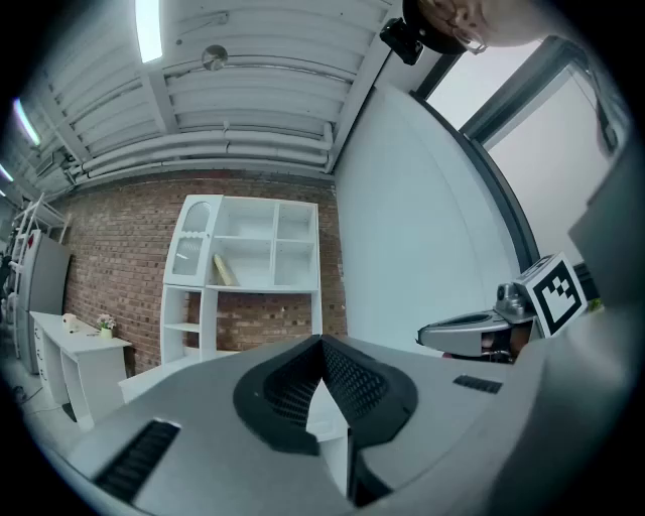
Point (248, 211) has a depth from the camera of 1106 millimeters.
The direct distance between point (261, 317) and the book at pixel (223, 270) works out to 467 millimeters.
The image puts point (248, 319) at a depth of 1040 millimeters.
